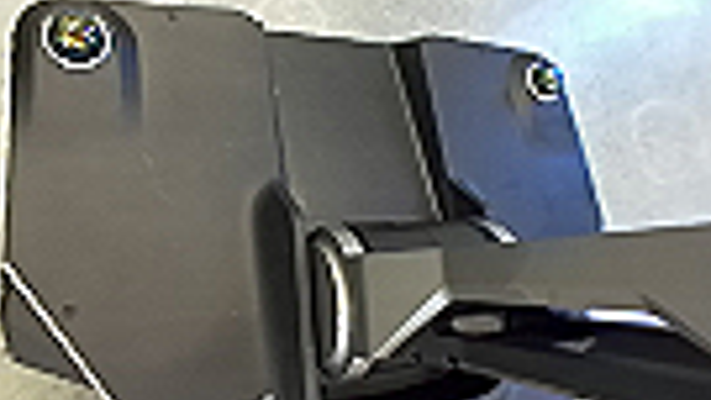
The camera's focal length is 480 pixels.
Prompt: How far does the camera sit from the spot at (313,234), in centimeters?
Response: 40.1 centimeters

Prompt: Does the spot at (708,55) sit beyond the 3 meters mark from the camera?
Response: nope

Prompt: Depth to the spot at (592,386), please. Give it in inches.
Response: 8.7 inches

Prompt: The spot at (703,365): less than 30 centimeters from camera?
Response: yep

